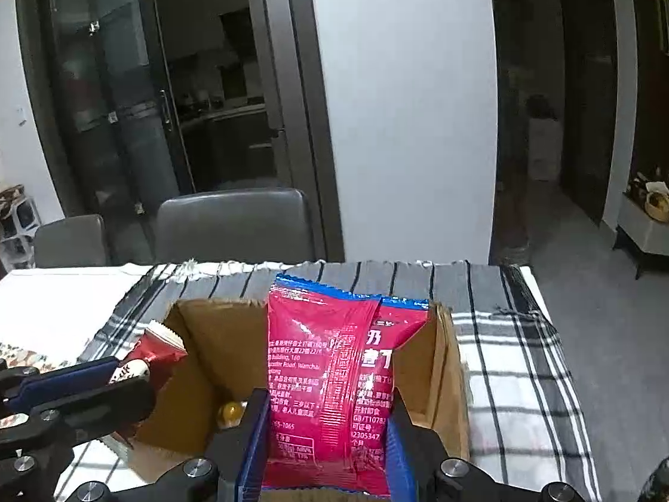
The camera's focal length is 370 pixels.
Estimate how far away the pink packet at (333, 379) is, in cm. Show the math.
Physical size ≈ 6.6 cm
Endpoints: (313, 487), (350, 292)
Size in the image = √((350 - 313)² + (487 - 292)²) = 198 px
Distance = focal length × physical size / size in the image = 370 × 6.6 / 198 = 12.3 cm
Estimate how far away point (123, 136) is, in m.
1.481
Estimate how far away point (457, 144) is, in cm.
115.0
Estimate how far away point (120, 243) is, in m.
1.911
